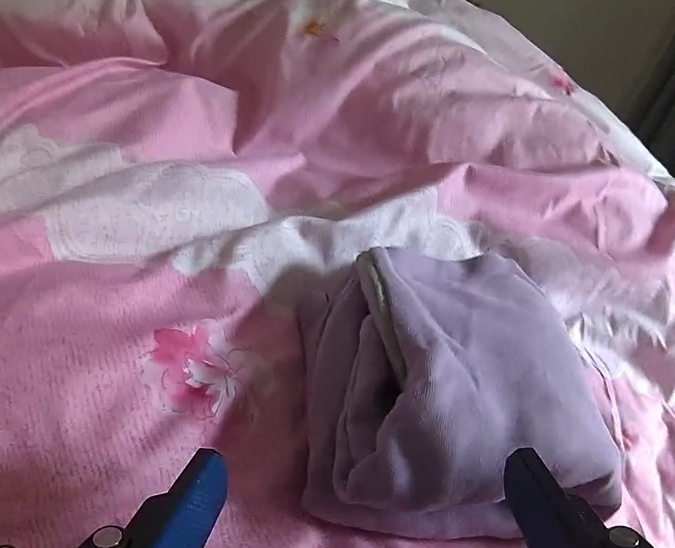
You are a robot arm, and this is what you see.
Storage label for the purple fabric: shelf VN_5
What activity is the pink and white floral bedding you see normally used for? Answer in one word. Sleeping
Out of point (93, 80) and the pink flowered duvet located at (99, 357), which one is the farther away? point (93, 80)
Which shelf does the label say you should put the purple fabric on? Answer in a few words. Shelf VN_5
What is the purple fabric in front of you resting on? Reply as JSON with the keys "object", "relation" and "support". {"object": "purple fabric", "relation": "on", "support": "pink and white floral bedding"}
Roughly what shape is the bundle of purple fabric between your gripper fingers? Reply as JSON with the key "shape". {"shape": "rectangular"}
